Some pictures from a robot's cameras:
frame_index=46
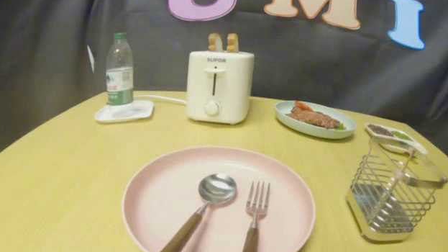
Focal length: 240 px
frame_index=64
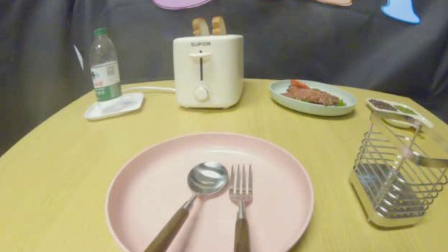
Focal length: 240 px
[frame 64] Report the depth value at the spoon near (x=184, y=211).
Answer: 0.183 m from the camera.
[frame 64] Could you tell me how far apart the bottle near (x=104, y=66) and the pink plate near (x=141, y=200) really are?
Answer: About 0.372 m, straight-line.
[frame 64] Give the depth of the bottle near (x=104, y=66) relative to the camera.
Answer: Around 0.448 m.
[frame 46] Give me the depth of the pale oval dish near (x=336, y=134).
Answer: About 0.457 m from the camera.
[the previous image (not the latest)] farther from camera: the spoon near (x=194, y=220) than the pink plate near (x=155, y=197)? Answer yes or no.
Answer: No.
